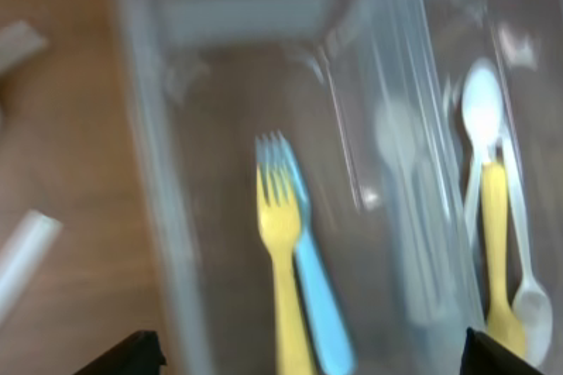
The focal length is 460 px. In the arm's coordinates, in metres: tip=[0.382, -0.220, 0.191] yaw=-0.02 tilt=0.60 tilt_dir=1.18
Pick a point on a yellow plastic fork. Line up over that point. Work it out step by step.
Yellow plastic fork: at (277, 203)
Going straight down, the gripper lands at: (233, 273)
Gap right in the picture ≈ 0.023 m
Gap up in the picture ≈ 0.043 m
Picture right, in the arm's axes = (cos(yaw), sin(yaw)) = (cos(-0.02), sin(-0.02)) = (1.000, -0.020)
Picture up, in the arm's axes = (-sin(yaw), cos(yaw)) = (0.020, 1.000)
Move = gap right * picture right + gap up * picture up = 0.023 * (1.000, -0.020) + 0.043 * (0.020, 1.000) = (0.024, 0.043) m
Goal = tip + move = (0.382, -0.220) + (0.024, 0.043) = (0.406, -0.177) m
Length of the move = sqrt(0.024^2 + 0.043^2) = 0.049 m
Lined up already (within 0.02 m)? 0.049 >= 0.02, so no
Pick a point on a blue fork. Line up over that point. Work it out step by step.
Blue fork: at (323, 316)
Going straight down, the gripper lands at: (233, 273)
Gap right in the picture ≈ 0.057 m
Gap up in the picture ≈ -0.026 m
Picture right, in the arm's axes = (cos(yaw), sin(yaw)) = (cos(-0.02), sin(-0.02)) = (1.000, -0.020)
Picture up, in the arm's axes = (-sin(yaw), cos(yaw)) = (0.020, 1.000)
Move = gap right * picture right + gap up * picture up = 0.057 * (1.000, -0.020) + (-0.026) * (0.020, 1.000) = (0.056, -0.027) m
Goal = tip + move = (0.382, -0.220) + (0.056, -0.027) = (0.438, -0.247) m
Length of the move = sqrt(0.056^2 + (-0.027)^2) = 0.062 m
Lined up already (within 0.02 m)? 0.062 >= 0.02, so no
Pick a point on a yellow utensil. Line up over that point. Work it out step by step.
Yellow utensil: at (503, 324)
Going straight down, the gripper lands at: (233, 273)
Gap right in the picture ≈ 0.188 m
Gap up in the picture ≈ -0.036 m
Picture right, in the arm's axes = (cos(yaw), sin(yaw)) = (cos(-0.02), sin(-0.02)) = (1.000, -0.020)
Picture up, in the arm's axes = (-sin(yaw), cos(yaw)) = (0.020, 1.000)
Move = gap right * picture right + gap up * picture up = 0.188 * (1.000, -0.020) + (-0.036) * (0.020, 1.000) = (0.187, -0.040) m
Goal = tip + move = (0.382, -0.220) + (0.187, -0.040) = (0.569, -0.260) m
Length of the move = sqrt(0.187^2 + (-0.040)^2) = 0.191 m
Lined up already (within 0.02 m)? 0.191 >= 0.02, so no
